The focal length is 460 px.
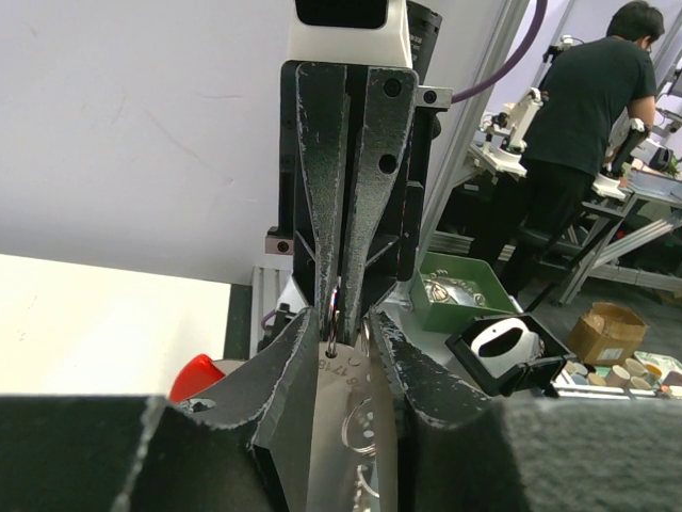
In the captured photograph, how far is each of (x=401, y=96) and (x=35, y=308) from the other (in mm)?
664

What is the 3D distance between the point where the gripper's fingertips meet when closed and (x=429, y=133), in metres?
0.120

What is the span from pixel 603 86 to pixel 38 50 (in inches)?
74.77

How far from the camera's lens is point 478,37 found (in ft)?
2.267

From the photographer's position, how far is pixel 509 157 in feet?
6.680

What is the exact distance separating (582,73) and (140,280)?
186.6cm

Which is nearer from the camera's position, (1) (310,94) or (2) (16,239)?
(1) (310,94)

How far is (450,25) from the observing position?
2.222ft

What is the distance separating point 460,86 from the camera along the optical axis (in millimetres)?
728

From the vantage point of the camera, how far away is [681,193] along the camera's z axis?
2725 mm

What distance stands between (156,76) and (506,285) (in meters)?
1.904

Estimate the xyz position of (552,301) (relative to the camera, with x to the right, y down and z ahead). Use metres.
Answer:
(1.307, 0.280, 2.812)

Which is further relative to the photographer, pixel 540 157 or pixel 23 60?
pixel 540 157

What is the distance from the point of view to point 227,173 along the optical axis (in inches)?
30.71

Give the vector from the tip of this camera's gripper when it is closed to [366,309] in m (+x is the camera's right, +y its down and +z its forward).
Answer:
(0.009, 0.003, 0.049)

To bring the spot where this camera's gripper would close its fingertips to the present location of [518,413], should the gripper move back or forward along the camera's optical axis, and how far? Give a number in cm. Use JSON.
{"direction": "back", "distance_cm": 11.7}

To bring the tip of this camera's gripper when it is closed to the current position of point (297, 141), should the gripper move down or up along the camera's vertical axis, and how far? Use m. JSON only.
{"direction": "up", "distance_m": 0.073}

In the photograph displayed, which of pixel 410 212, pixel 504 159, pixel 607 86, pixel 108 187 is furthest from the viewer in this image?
pixel 504 159

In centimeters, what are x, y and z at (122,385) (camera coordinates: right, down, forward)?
(-27.6, 16.4, 58.5)

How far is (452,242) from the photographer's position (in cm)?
255.3

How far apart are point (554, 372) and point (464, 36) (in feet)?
1.838

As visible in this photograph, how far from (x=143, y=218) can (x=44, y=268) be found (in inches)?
6.59

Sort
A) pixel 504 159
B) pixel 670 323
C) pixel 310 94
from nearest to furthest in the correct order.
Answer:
pixel 310 94 < pixel 504 159 < pixel 670 323

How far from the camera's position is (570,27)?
9.598ft

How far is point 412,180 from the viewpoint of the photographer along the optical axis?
234mm

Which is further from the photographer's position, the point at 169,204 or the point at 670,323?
the point at 670,323

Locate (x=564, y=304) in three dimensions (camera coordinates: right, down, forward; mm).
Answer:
(1410, 306, 2870)
